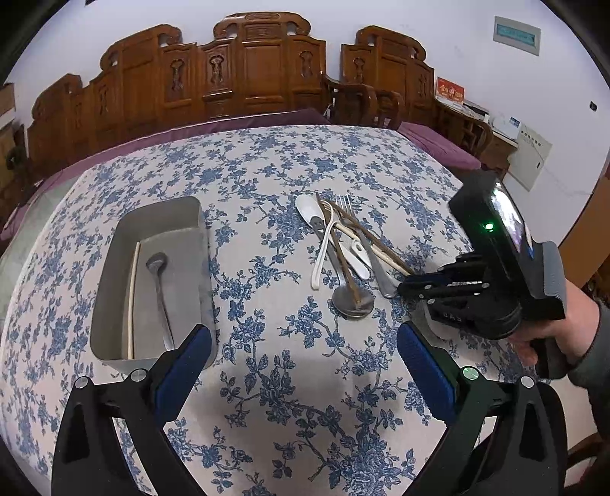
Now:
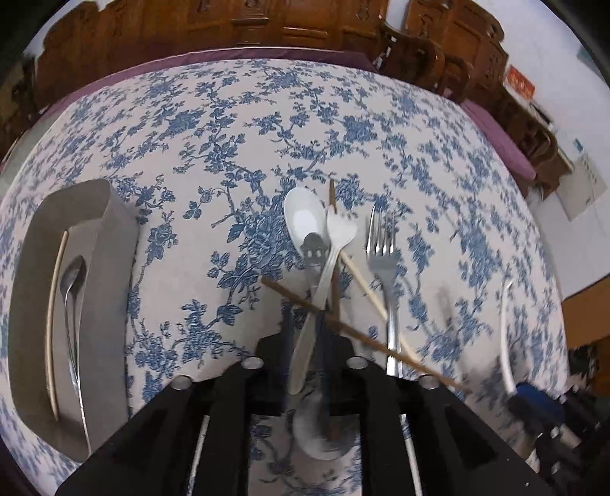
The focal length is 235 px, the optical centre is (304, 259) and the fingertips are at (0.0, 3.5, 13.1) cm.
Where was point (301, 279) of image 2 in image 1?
[314, 237]
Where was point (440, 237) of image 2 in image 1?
[390, 209]
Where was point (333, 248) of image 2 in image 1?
[328, 221]
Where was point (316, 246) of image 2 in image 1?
[318, 221]
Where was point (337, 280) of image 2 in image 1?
[334, 235]
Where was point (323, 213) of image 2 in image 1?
[317, 205]
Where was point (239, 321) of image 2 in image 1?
[286, 260]
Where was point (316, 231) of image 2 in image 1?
[316, 215]
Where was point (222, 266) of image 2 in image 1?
[269, 239]
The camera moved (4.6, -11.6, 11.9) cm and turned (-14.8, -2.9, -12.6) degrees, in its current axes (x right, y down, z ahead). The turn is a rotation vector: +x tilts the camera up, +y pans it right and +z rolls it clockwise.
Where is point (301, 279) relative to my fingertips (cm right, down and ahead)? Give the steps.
Same point in image 1: (314, 237)
Lens distortion: small
Without the rotation = (314, 237) rotated by (14.8, 2.9, 12.6) degrees = (339, 177)
Shift in y = 177 - 279 = -102 px
Pixels from centre = 177 - 259 = -82 px
Depth = (focal length × move down - pixels from centre × move ahead) / shift = (235 × (-11.6) - (-82) × 11.9) / (-102) = (-2726 - (-975.8)) / (-102) = -1750.2 / (-102) = 17.2 cm
Right of the camera = (x - centre x) × depth / focal length = (301 - 304) × 17.2 / 235 = -0.2 cm
Down from the camera = (y - centre y) × depth / focal length = (279 - 259) × 17.2 / 235 = 1.5 cm
Offset = (right, down, depth) - fingertips = (-0.2, 1.5, 17.2) - (0.0, 3.5, 13.1) = (-0.2, -2.0, 4.1) cm
Would the fingertips close on that exact spot? no
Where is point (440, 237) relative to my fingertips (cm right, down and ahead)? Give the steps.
Same point in image 1: (390, 209)
Lens distortion: large, but it mostly cancels out here
Without the rotation = (390, 209) rotated by (14.8, 2.9, 12.6) degrees = (429, 163)
Shift in y = 163 - 237 = -74 px
Pixels from centre = 163 - 259 = -96 px
Depth = (focal length × move down - pixels from centre × move ahead) / shift = (235 × (-11.6) - (-96) × 11.9) / (-74) = (-2726 - (-1142.4)) / (-74) = -1583.6 / (-74) = 21.4 cm
Right of the camera ≈ 14.1 cm
Down from the camera ≈ -2.3 cm
Offset = (right, down, depth) - fingertips = (14.1, -2.3, 21.4) - (0.0, 3.5, 13.1) = (14.1, -5.8, 8.3) cm
Would the fingertips close on that exact spot? no
